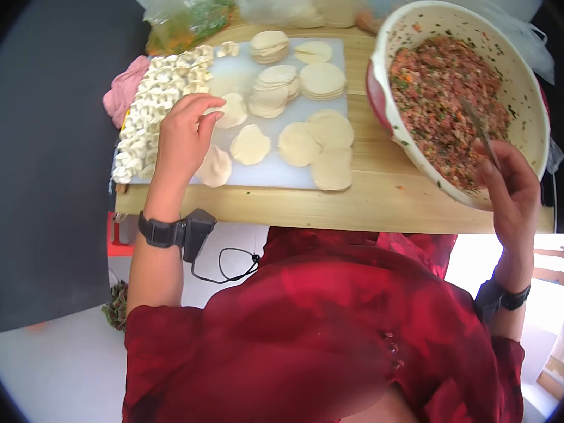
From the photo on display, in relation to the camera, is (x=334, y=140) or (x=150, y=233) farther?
(x=334, y=140)

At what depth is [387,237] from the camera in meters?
0.39

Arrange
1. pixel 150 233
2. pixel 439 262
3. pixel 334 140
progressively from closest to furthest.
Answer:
pixel 150 233
pixel 334 140
pixel 439 262

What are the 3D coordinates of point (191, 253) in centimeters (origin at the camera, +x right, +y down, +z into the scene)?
(-12.4, 5.7, 27.5)

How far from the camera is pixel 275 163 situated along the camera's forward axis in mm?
314

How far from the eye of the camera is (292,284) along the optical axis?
0.20 m

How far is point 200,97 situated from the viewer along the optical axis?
23.7 centimetres

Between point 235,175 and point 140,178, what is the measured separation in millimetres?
199

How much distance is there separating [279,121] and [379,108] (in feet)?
0.53

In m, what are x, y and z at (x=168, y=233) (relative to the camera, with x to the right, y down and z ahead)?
(-0.143, 0.027, 0.248)

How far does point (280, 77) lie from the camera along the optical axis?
0.29m

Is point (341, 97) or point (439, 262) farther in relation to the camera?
point (439, 262)

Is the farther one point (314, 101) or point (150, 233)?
point (314, 101)

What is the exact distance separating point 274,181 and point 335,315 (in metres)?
0.20

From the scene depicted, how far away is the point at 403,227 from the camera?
0.991 feet

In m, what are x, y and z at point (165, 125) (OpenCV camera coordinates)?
(-0.142, -0.104, 0.220)

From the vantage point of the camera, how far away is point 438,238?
447 mm

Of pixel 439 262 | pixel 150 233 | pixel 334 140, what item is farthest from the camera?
pixel 439 262

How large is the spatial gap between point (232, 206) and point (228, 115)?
0.15 meters

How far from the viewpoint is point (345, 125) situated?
0.30 metres

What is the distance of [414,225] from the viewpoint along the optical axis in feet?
0.97

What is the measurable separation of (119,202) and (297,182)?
1.325ft

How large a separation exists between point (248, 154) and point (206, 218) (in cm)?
11.8
